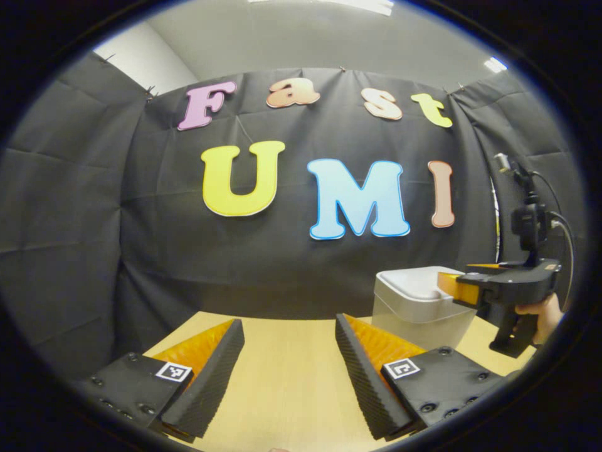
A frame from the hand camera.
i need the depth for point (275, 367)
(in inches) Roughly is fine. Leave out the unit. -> 17
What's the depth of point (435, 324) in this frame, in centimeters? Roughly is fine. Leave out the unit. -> 25
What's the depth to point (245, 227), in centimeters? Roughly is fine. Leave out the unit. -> 74
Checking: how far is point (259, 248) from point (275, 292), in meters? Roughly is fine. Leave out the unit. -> 0.21
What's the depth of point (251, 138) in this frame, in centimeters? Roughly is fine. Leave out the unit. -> 76
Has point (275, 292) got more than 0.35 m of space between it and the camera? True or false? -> True.
